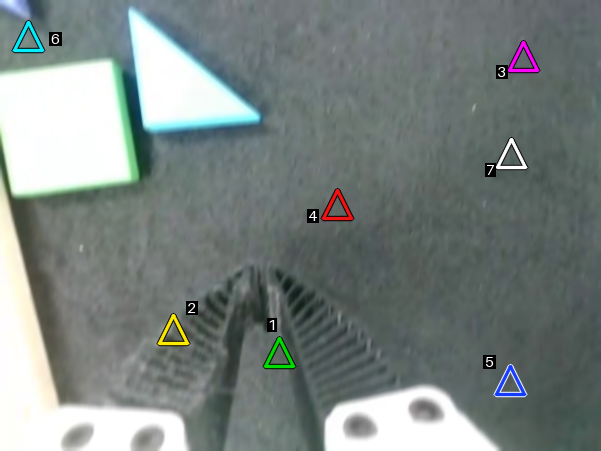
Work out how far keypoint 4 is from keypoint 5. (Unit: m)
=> approximately 0.084 m
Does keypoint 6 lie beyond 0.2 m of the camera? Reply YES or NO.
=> NO
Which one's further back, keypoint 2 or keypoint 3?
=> keypoint 3
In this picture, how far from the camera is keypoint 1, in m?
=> approximately 0.142 m
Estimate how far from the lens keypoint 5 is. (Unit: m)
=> approximately 0.146 m
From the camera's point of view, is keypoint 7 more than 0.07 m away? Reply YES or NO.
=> YES
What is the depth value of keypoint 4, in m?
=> approximately 0.140 m
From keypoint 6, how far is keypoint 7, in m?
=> approximately 0.159 m
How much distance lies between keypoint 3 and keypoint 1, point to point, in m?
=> approximately 0.126 m
